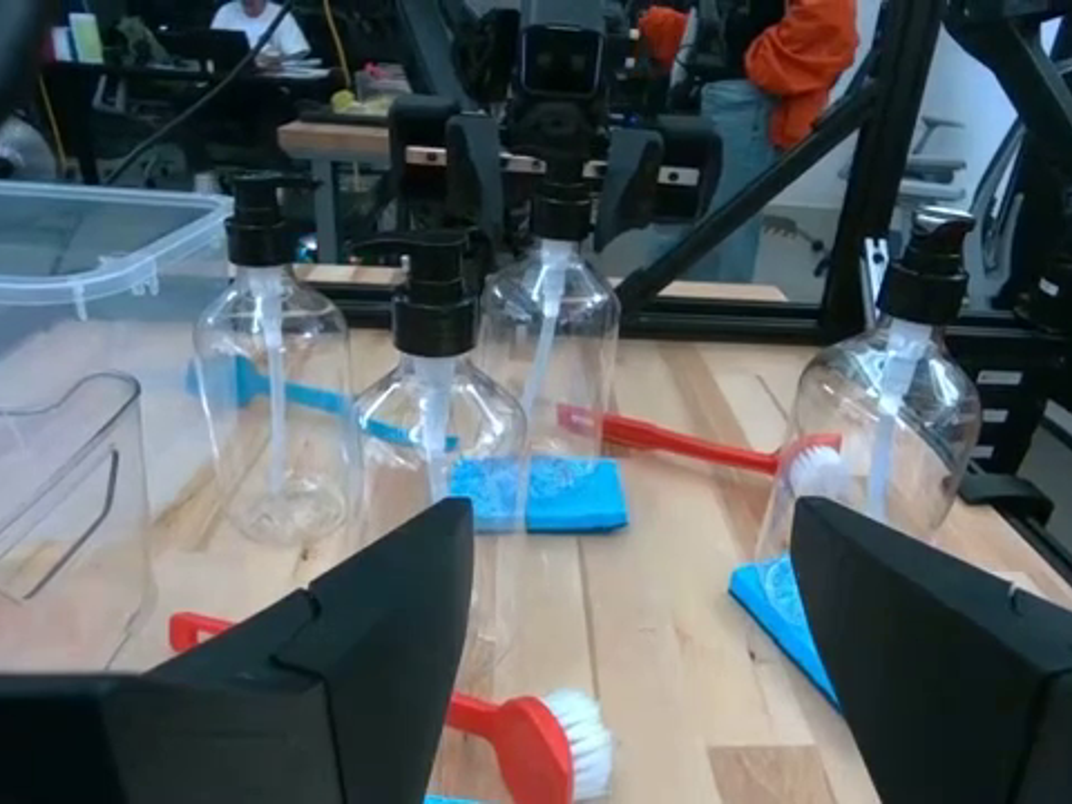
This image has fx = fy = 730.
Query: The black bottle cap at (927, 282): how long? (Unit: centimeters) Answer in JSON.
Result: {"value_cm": 4.2}
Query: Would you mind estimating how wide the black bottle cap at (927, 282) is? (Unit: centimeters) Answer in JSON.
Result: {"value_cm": 2.5}
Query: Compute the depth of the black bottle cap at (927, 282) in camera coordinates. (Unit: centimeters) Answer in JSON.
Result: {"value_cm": 26.5}
